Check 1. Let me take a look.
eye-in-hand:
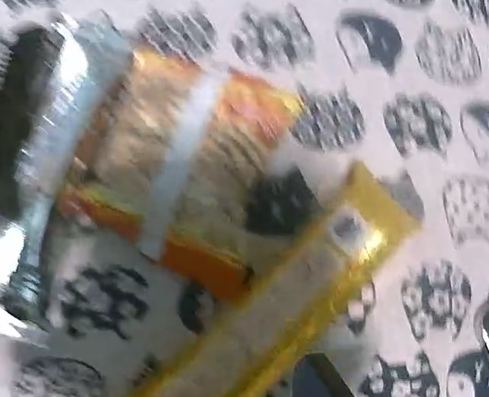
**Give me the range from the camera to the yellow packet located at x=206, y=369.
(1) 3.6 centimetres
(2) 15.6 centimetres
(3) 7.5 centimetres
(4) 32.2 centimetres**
(2)

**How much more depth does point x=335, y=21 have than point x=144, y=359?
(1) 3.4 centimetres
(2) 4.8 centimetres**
(2)

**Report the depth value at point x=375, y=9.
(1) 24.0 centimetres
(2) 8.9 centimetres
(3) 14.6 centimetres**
(1)

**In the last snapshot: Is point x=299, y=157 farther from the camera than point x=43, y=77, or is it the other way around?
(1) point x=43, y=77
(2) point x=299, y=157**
(2)

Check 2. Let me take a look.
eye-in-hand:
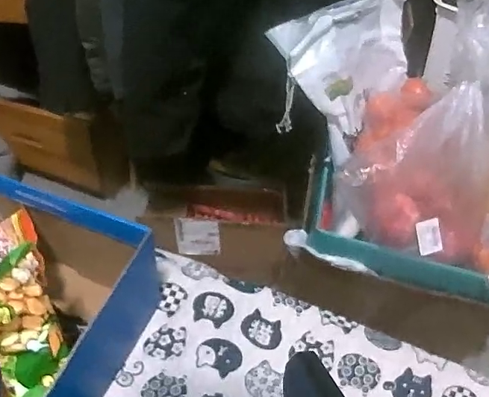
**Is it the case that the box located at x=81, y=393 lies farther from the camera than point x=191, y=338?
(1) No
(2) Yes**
(1)

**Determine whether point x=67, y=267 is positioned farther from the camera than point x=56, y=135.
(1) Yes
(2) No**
(2)

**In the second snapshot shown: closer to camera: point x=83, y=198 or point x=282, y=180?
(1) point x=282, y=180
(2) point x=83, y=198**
(1)

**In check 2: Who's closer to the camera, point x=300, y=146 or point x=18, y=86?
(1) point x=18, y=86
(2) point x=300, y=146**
(2)

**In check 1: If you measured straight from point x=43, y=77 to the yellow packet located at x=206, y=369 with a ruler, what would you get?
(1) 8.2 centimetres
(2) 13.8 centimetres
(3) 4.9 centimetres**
(2)

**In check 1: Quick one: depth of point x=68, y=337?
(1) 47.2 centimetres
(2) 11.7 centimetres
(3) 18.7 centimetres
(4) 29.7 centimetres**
(3)

